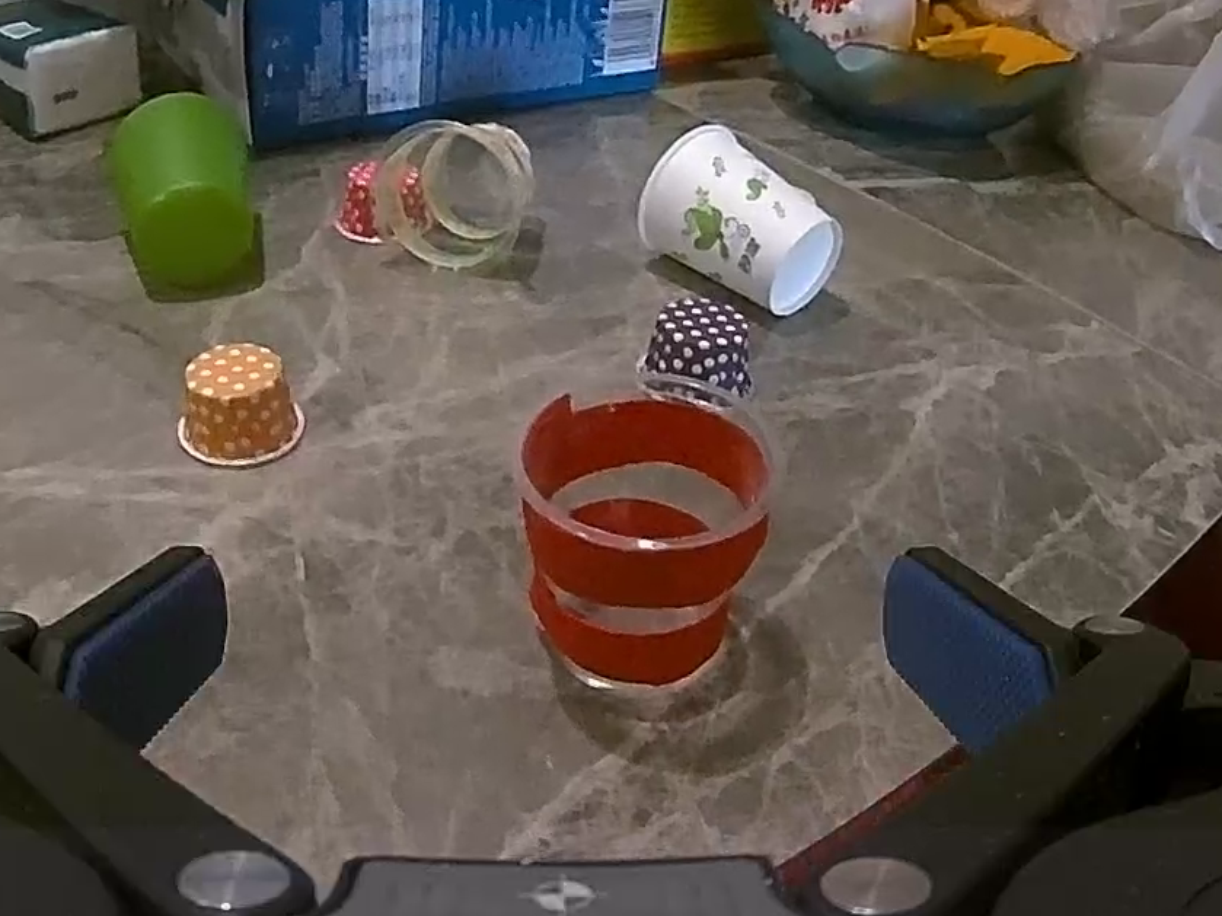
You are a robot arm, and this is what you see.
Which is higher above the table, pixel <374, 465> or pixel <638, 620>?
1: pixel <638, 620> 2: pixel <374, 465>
1
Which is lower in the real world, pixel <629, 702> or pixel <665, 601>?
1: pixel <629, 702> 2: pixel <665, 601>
1
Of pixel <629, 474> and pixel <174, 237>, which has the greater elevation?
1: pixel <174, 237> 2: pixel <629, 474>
2
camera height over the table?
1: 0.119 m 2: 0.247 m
2
